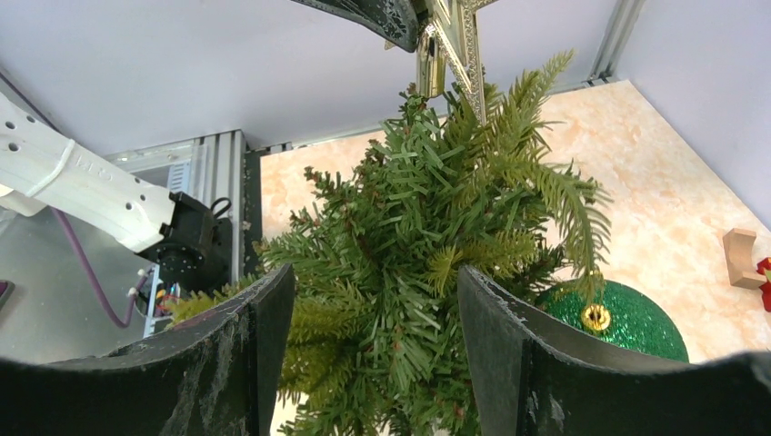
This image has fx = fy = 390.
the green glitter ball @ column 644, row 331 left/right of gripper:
right
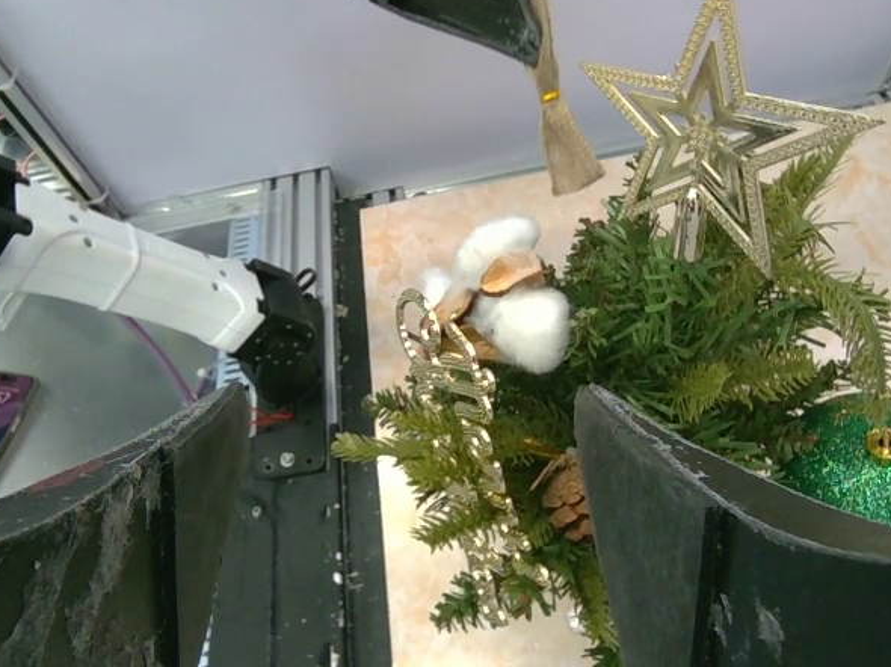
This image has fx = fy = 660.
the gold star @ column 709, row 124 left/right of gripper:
right
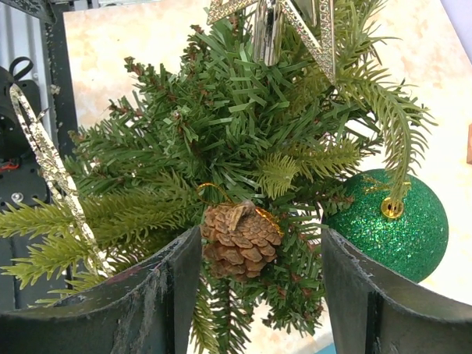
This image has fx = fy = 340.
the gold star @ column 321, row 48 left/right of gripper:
right
